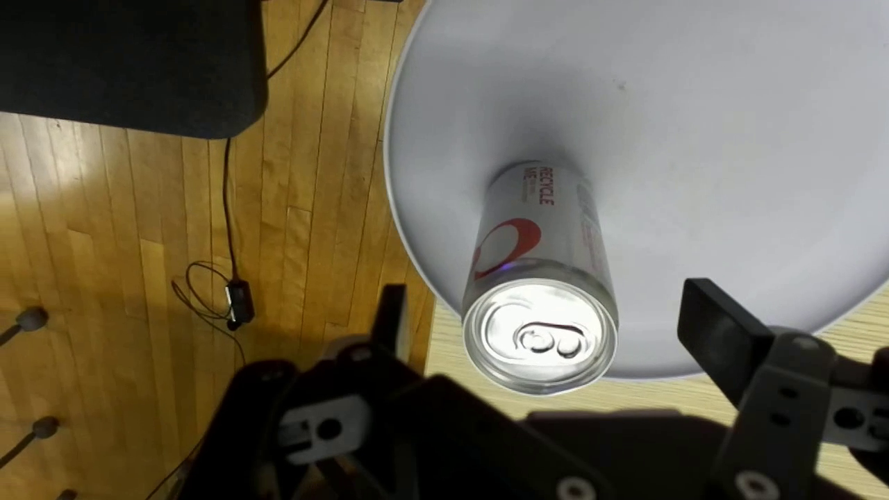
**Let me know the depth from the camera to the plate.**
248 millimeters from the camera.

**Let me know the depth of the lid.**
181 millimeters from the camera.

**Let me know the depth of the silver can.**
176 millimeters from the camera.

